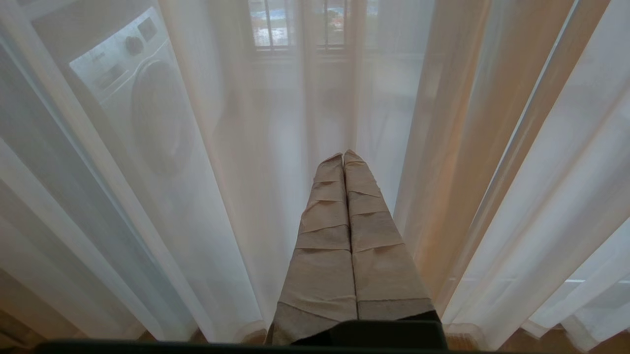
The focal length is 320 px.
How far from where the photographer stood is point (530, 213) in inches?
24.23

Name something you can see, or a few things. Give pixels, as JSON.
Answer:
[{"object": "washing machine", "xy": [147, 108]}, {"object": "sheer", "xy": [246, 196]}]
